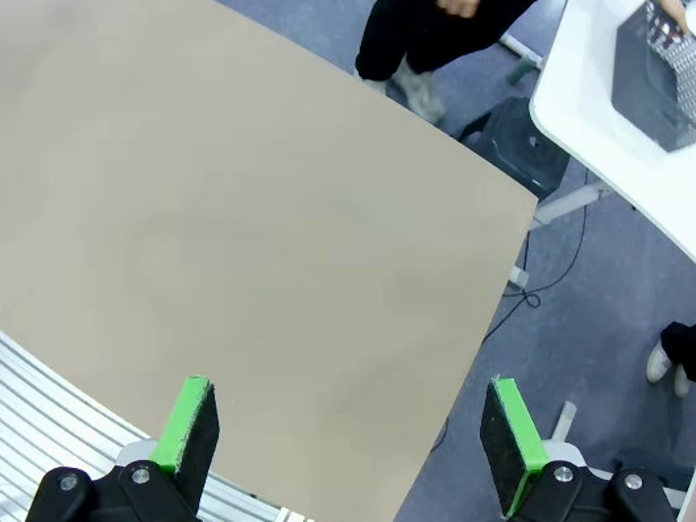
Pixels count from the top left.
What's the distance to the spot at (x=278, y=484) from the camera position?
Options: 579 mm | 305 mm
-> 579 mm
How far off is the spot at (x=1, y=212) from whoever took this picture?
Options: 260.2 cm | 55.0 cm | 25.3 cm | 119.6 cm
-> 55.0 cm
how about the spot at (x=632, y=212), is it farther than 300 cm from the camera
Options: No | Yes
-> No
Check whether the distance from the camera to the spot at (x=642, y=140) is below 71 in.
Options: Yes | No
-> Yes
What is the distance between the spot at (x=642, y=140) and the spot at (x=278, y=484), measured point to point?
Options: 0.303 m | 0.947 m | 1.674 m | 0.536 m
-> 0.947 m
